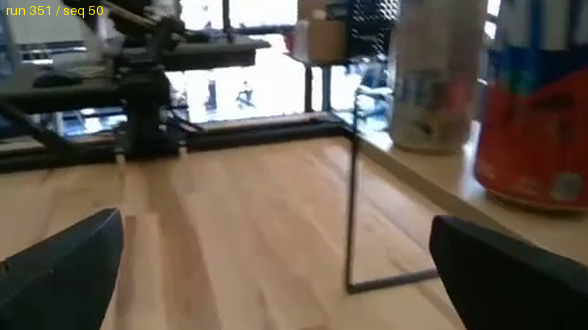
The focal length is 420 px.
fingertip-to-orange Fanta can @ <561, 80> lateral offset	Right 0.127 m
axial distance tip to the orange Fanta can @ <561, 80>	0.087 m
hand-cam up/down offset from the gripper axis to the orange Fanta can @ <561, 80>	Up 0.024 m
